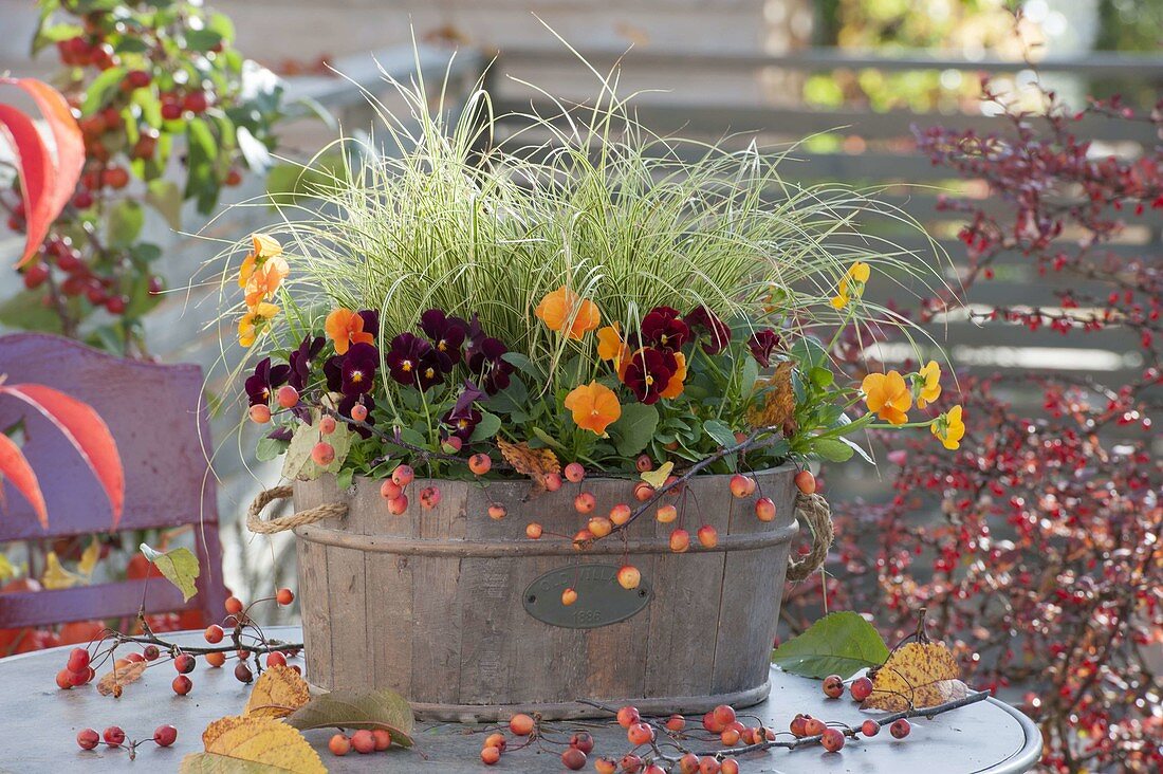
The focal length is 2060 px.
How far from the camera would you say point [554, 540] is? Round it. Around 1.5m.
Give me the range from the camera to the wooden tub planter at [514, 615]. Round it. Around 1.5m.
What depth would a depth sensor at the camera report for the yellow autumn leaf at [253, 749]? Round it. Around 1.3m.
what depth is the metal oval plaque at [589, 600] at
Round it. Around 1.5m.
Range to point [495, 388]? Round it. Around 1.5m.
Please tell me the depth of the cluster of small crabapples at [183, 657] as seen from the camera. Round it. Around 1.6m.
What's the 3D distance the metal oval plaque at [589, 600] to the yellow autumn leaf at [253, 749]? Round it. Around 0.3m.
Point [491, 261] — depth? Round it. Around 1.5m.
